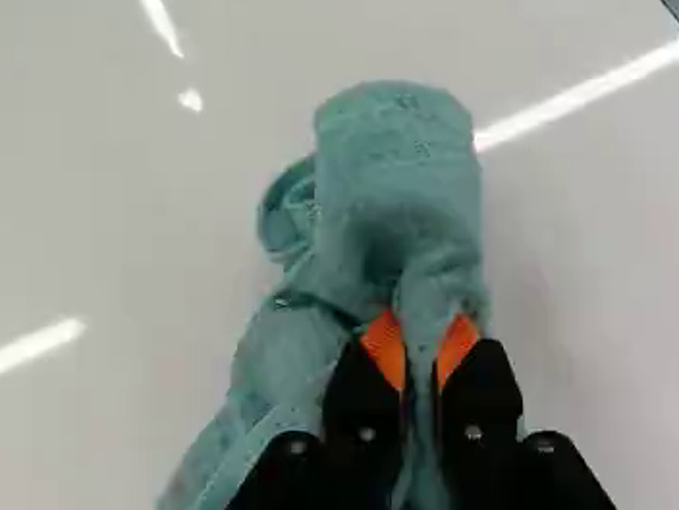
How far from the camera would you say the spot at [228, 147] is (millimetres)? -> approx. 254 mm
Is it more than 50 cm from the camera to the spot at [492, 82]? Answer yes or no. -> no
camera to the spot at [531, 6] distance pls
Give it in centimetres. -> approx. 25 cm
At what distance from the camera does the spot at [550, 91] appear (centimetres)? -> approx. 23 cm
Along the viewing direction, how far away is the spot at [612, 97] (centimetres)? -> approx. 23 cm
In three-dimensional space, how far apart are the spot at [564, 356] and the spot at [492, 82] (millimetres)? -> approx. 148 mm
